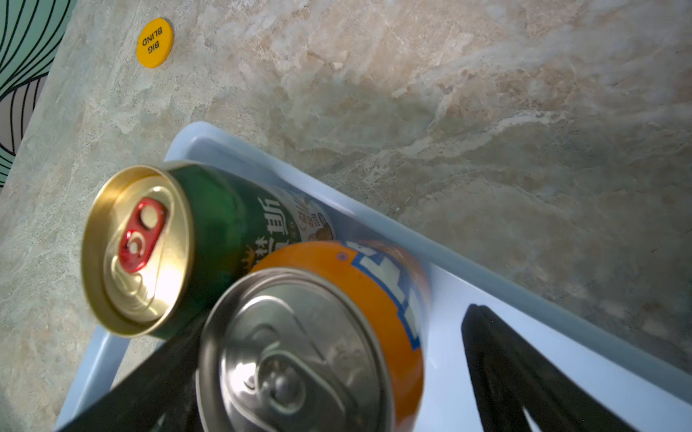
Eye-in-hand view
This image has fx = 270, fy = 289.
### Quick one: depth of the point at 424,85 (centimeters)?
18cm

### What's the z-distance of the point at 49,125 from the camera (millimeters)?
329mm

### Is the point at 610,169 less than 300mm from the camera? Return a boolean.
true

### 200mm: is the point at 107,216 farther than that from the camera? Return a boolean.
false

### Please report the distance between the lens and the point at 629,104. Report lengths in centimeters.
15cm

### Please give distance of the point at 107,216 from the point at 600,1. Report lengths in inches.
11in

